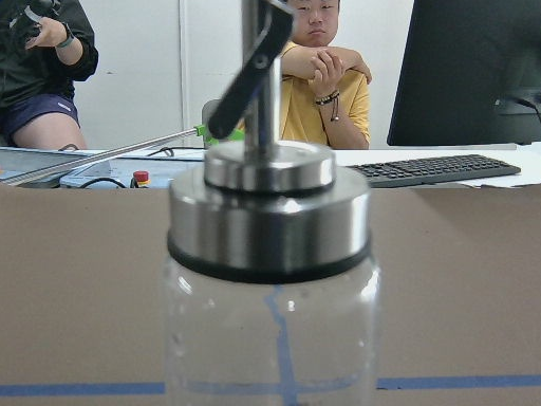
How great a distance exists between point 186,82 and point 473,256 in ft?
7.132

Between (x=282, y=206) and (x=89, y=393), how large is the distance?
183 millimetres

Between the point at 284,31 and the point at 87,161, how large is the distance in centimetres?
87.3

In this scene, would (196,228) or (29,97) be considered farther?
(29,97)

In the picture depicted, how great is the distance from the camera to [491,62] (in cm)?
77.1

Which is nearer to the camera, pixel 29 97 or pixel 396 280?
pixel 396 280

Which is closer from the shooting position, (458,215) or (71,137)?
(458,215)

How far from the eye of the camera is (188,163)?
1116 mm

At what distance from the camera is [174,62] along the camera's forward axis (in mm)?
2424

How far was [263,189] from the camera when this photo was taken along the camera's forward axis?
0.190 meters

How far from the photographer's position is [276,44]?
0.206 metres

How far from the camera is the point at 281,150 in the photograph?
0.683ft

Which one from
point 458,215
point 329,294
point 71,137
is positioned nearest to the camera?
point 329,294

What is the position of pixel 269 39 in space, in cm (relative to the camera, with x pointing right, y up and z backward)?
(0.0, 6.8, -20.4)

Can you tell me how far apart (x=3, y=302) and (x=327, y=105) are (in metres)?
1.281

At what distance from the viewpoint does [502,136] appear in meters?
0.835

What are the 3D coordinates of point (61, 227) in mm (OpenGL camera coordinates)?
(-228, -27, -526)

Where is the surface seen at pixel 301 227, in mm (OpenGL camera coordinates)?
(12, -10, -195)

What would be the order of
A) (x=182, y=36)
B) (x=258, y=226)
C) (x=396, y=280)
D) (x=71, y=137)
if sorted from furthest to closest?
(x=182, y=36) → (x=71, y=137) → (x=396, y=280) → (x=258, y=226)

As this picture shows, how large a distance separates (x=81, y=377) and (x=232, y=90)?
8.14 inches

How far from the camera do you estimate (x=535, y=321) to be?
37.4cm

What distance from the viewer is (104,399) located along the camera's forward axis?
0.918 feet

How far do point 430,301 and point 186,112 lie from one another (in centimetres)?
224.6
